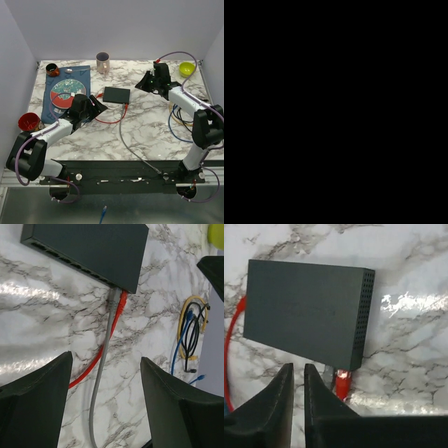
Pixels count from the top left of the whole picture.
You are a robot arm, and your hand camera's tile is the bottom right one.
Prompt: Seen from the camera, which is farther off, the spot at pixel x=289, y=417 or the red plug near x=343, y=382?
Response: red plug near x=343, y=382

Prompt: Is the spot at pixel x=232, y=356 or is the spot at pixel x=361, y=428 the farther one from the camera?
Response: spot at pixel x=232, y=356

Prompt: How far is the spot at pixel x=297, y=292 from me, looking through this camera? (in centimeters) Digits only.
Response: 29.1

